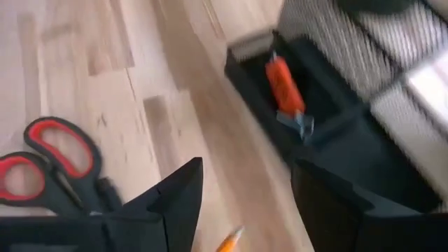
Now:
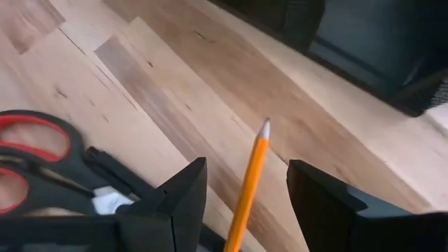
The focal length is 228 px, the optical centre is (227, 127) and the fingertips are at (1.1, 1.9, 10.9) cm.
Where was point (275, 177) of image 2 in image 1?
out of view
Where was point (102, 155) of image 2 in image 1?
[110, 188]
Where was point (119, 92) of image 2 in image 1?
[146, 141]
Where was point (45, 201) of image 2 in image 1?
[49, 203]
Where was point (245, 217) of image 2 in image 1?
out of view
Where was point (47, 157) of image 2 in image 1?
[69, 169]
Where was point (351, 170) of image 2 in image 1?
out of view
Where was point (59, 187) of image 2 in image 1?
[64, 195]
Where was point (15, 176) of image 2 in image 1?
[36, 169]
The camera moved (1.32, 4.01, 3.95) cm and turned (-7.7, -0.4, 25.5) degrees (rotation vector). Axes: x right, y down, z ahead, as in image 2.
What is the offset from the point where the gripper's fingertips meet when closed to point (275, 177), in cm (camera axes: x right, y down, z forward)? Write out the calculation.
Match in image 1: out of view, so can't triangulate
Depth by eye ≈ 13.5 cm
Right of the camera = (x - centre x) * depth / focal length = (275 - 227) * 13.5 / 228 = 2.8 cm
Down from the camera = (y - centre y) * depth / focal length = (177 - 127) * 13.5 / 228 = 3.0 cm
From the fingertips = (right, down, depth) - fingertips = (2.8, 3.0, 13.5) - (1.1, 1.9, 10.9) = (1.7, 1.1, 2.6) cm
If I closed now, would that point be between the fingertips? no
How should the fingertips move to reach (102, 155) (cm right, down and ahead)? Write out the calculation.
Match in image 1: (110, 188)
Lens distortion: small
Corrected for the turn = (110, 188) rotated by (7.7, 0.4, -25.5) degrees = (146, 199)
Disparity in x = 146 - 102 = 44 px
Pixels from centre = 146 - 227 = -81 px
Depth = (focal length * move right - pixels from centre * move ahead) / disparity = (228 * 1.32 - (-81) * 3.95) / 44 = (300.96 - (-319.95)) / 44 = 620.91 / 44 = 14.1 cm
Right of the camera = (x - centre x) * depth / focal length = (102 - 227) * 14.1 / 228 = -7.7 cm
Down from the camera = (y - centre y) * depth / focal length = (155 - 127) * 14.1 / 228 = 1.7 cm
From the fingertips = (right, down, depth) - fingertips = (-7.7, 1.7, 14.1) - (1.1, 1.9, 10.9) = (-8.8, -0.2, 3.2) cm
If I closed now, would that point be between the fingertips? no
